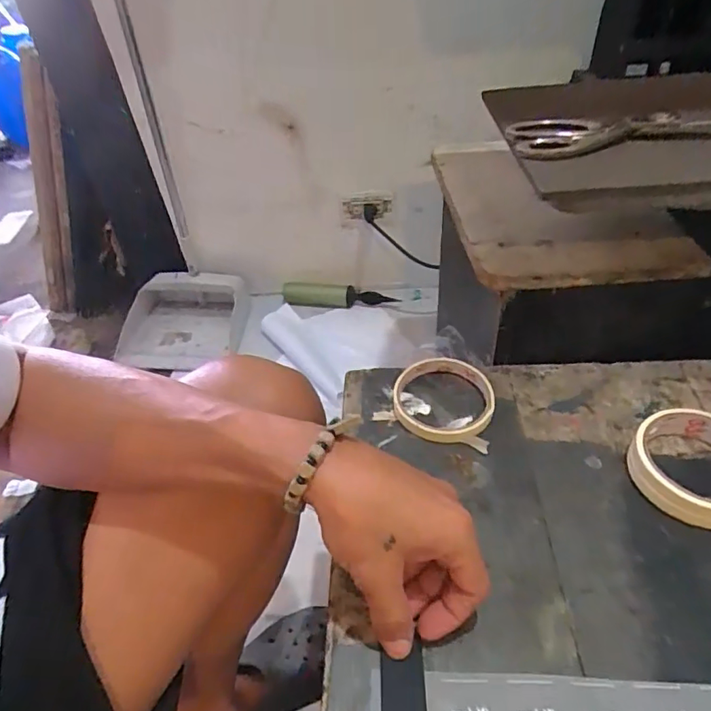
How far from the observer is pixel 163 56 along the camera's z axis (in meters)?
0.862

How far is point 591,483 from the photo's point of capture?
0.390 m

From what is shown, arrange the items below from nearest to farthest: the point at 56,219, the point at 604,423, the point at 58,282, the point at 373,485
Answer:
the point at 373,485 < the point at 604,423 < the point at 56,219 < the point at 58,282

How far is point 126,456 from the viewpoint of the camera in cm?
31.9

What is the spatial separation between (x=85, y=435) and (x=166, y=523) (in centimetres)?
8.3

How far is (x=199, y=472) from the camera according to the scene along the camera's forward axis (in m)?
0.306

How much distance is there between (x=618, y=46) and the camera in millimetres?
781

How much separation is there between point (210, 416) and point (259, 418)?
2.9 centimetres

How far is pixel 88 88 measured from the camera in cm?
95.0

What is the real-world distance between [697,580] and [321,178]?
3.203ft

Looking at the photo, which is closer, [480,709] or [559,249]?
[480,709]

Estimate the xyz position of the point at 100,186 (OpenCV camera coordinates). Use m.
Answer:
(-0.566, -0.375, 1.120)

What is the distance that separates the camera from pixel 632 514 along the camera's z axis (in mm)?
371

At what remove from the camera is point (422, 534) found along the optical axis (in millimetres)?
273

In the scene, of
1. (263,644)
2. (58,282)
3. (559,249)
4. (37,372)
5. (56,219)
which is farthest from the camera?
(58,282)

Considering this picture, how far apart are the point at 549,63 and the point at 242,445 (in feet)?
3.130

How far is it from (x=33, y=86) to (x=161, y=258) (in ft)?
1.358

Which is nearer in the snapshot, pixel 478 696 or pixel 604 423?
pixel 478 696

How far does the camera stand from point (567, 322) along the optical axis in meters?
0.653

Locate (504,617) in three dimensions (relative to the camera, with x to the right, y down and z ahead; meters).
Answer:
(0.092, 0.163, 0.317)

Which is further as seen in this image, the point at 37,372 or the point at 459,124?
the point at 459,124

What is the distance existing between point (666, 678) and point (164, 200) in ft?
3.650

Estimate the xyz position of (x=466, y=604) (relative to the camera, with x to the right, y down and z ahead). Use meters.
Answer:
(0.063, 0.143, 0.293)
